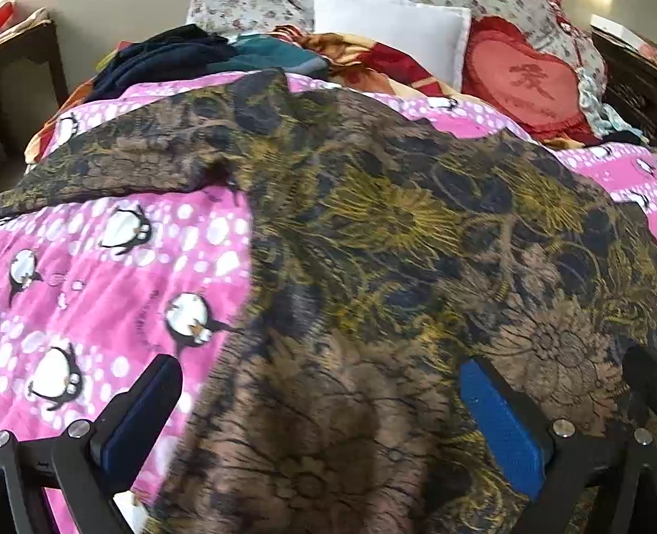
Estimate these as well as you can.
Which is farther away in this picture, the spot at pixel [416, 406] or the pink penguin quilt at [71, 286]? The pink penguin quilt at [71, 286].
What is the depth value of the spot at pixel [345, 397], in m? 0.15m.
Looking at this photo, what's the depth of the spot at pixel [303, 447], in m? 0.14m.
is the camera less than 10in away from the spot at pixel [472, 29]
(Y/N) N.
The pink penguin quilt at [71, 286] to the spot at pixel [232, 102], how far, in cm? 21cm.
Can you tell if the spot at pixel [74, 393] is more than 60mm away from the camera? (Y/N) Y.
